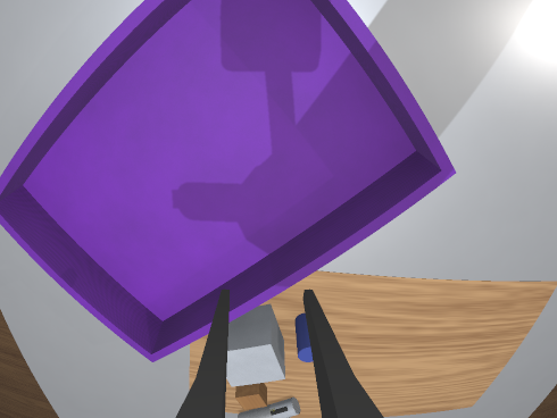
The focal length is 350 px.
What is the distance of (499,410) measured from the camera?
42.0cm

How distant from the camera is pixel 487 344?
0.33 metres

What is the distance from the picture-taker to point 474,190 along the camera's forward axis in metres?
0.25

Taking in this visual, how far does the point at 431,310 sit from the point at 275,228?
0.17 metres

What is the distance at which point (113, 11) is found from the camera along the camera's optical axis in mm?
185

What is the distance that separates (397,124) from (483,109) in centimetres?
7.3

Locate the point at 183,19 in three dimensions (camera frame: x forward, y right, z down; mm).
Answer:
(188, -57, -116)

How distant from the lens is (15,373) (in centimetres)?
143.2

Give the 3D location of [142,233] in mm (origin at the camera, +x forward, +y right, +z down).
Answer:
(253, -103, 19)

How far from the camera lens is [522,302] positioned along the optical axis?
309 millimetres

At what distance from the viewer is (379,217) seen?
8.12 inches

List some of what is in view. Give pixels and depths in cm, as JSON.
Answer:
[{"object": "cube", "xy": [255, 348], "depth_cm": 24.8}, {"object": "battery", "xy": [268, 414], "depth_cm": 34.1}, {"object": "block", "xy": [251, 395], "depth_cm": 31.1}, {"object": "cylinder", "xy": [302, 339], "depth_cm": 26.8}, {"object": "tray", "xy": [218, 145], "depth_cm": 22.5}]

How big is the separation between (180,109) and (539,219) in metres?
0.32

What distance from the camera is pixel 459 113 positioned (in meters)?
0.22

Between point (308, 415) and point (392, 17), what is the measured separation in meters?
0.41
